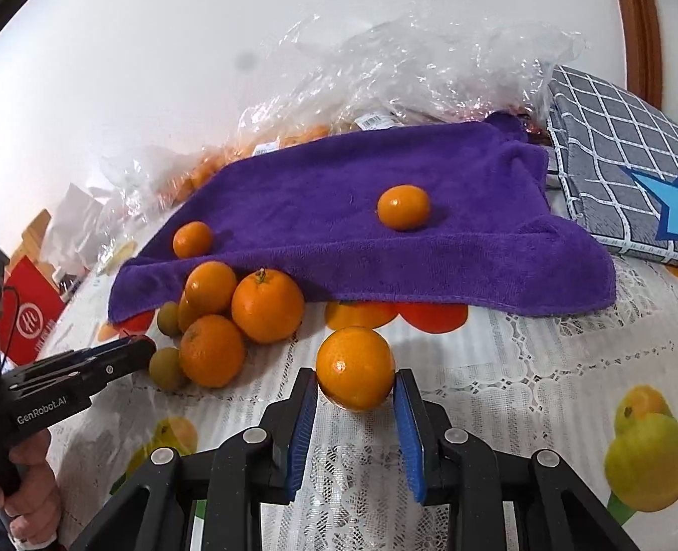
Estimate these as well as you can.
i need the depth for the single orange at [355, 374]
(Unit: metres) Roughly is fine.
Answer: ~0.10 m.
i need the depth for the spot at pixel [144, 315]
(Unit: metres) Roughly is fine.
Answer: ~0.24 m.
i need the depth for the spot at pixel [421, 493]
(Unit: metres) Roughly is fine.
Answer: ~0.06 m.
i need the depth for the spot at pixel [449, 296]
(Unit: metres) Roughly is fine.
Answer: ~0.16 m.
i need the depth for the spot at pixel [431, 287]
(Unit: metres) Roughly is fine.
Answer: ~0.16 m.
